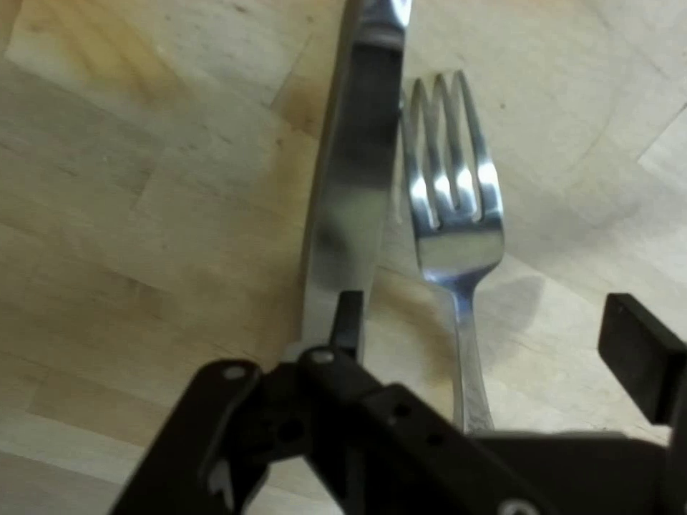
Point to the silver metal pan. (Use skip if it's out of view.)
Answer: skip
Check whether the camera can see a knife.
Answer: Yes.
distance from camera to the surface at (274, 410)?
Answer: Approximately 113 mm.
Based on this photo, what's the distance between the silver fork @ (459, 247) and the surface at (27, 44)? (Use skip if it's out of view.)
Answer: Approximately 125 mm.
Determine the distance from the surface at (67, 169) to the surface at (578, 81).
Answer: Approximately 148 mm.
